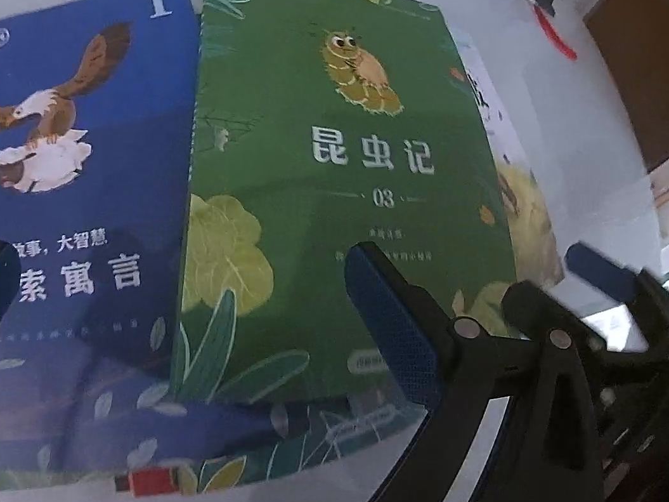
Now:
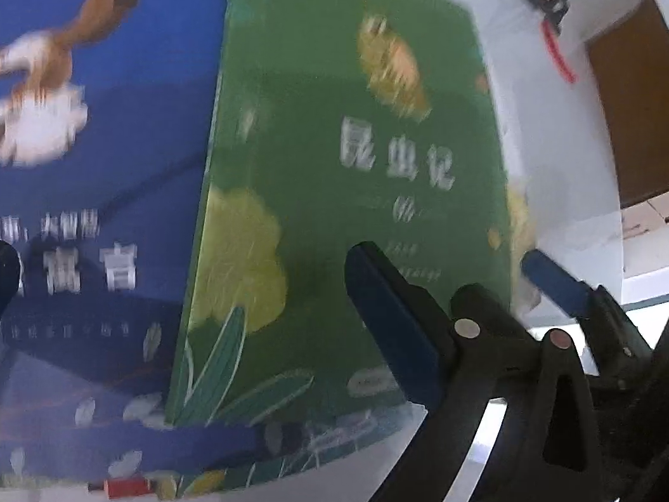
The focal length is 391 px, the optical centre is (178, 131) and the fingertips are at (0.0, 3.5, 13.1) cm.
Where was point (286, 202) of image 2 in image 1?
[265, 201]
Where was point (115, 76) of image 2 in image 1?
[112, 116]
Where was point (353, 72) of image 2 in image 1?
[321, 83]
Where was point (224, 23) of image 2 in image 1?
[198, 58]
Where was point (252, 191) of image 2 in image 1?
[231, 195]
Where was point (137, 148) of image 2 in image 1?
[134, 173]
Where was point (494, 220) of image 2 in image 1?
[485, 199]
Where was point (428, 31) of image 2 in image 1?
[395, 35]
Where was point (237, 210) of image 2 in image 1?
[219, 212]
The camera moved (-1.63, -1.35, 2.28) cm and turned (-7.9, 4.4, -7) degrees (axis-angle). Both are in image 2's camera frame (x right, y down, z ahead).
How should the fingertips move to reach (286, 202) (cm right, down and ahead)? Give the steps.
In image 1: (265, 201)
Lens distortion: small
Without the rotation = (265, 201) rotated by (7.9, -4.4, 7) degrees = (227, 154)
Shift in x = 227 - 286 = -59 px
Pixels from centre = 227 - 178 = 49 px
Depth = (focal length * move right - pixels from centre * move ahead) / shift = (391 * (-1.63) - 49 * 2.28) / (-59) = (-637.33 - 111.72) / (-59) = -749.05 / (-59) = 12.7 cm
Right of the camera = (x - centre x) * depth / focal length = (286 - 178) * 12.7 / 391 = 3.5 cm
Down from the camera = (y - centre y) * depth / focal length = (202 - 131) * 12.7 / 391 = 2.3 cm
Offset = (right, down, depth) - fingertips = (3.5, 2.3, 12.7) - (0.0, 3.5, 13.1) = (3.5, -1.2, -0.4) cm
Would closing now pinch that exact spot? maybe
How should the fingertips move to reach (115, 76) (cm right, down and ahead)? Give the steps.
In image 1: (112, 116)
Lens distortion: small
Without the rotation = (112, 116) rotated by (7.9, -4.4, 7) degrees = (85, 51)
Shift in x = 85 - 115 = -30 px
Pixels from centre = 85 - 178 = -93 px
Depth = (focal length * move right - pixels from centre * move ahead) / shift = (391 * (-1.63) - (-93) * 2.28) / (-30) = (-637.33 - (-212.04)) / (-30) = -425.29 / (-30) = 14.2 cm
Right of the camera = (x - centre x) * depth / focal length = (115 - 178) * 14.2 / 391 = -2.3 cm
Down from the camera = (y - centre y) * depth / focal length = (76 - 131) * 14.2 / 391 = -2.0 cm
Offset = (right, down, depth) - fingertips = (-2.3, -2.0, 14.2) - (0.0, 3.5, 13.1) = (-2.3, -5.5, 1.1) cm
Would closing now pinch that exact spot? no
